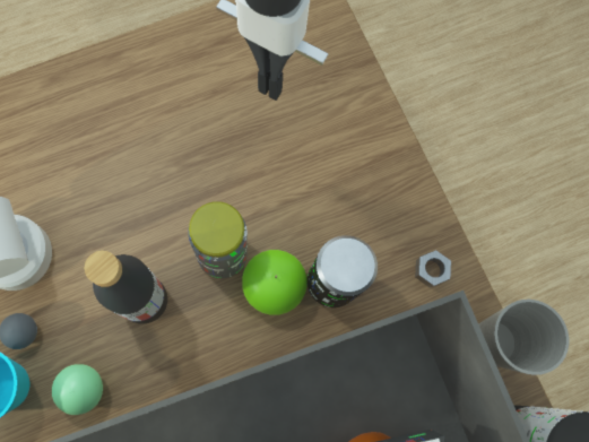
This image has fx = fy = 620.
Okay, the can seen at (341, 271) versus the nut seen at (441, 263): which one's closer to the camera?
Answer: can
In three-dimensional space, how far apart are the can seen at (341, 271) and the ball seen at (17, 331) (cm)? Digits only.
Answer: 38.0
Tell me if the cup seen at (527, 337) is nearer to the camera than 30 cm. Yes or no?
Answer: no
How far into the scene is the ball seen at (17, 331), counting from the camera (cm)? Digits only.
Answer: 70.5
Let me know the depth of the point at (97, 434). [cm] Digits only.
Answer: 72.0
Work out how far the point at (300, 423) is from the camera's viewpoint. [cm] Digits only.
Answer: 74.1
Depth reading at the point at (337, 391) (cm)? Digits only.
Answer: 75.3
